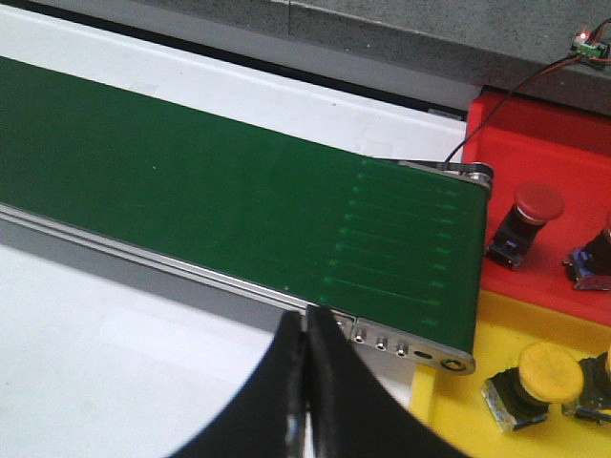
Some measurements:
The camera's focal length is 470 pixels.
Query: Estimate depth: point (140, 140). I need it in meters.
Result: 0.394
Query: closer one? point (48, 279) / point (430, 414)
Result: point (430, 414)
Query: Is point (187, 220) at a shallower depth than point (129, 37)? (yes/no)
Result: Yes.
Query: Camera-to-point (259, 229) range in meters?
Result: 0.348
Query: depth of point (299, 179)
I need it in meters.
Result: 0.379
Query: How far does point (140, 140) sit from point (187, 220) in meters?
Result: 0.095
